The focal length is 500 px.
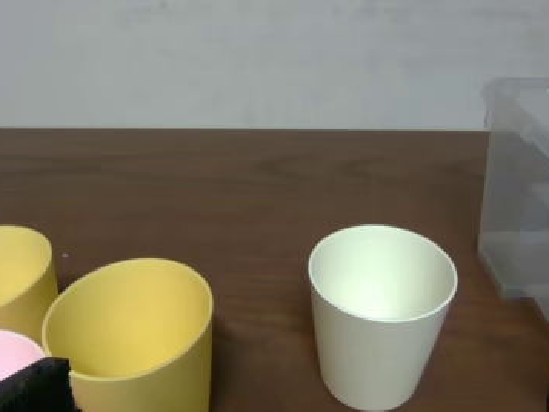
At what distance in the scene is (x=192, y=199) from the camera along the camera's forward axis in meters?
0.480

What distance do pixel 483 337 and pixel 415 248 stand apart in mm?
97

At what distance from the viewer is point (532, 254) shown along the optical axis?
1.047 ft

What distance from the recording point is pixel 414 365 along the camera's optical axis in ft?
0.824

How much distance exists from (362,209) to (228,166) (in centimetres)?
16.0

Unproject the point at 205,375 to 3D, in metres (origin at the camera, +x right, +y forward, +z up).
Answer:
(-0.034, 0.247, -0.083)

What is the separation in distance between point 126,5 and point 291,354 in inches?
17.09

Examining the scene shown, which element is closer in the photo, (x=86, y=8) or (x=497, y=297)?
(x=497, y=297)

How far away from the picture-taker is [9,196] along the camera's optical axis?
49.6 cm

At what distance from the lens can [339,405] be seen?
0.924ft

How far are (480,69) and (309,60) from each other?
0.647 feet

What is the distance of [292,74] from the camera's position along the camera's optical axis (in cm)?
58.4

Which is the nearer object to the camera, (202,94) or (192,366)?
(192,366)

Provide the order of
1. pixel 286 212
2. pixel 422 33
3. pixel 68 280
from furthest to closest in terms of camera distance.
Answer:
pixel 422 33, pixel 286 212, pixel 68 280

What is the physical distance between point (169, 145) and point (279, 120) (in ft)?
0.442

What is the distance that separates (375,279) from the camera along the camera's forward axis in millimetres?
300

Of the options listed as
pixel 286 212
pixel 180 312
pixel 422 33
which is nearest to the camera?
pixel 180 312

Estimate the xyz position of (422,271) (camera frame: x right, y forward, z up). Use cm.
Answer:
(8.3, 27.8, -3.7)

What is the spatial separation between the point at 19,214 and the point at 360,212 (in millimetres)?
312

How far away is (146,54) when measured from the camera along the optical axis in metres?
0.585

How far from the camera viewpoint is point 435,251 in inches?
10.46

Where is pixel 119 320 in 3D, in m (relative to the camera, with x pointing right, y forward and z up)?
(-0.082, 0.270, -0.061)

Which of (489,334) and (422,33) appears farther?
(422,33)
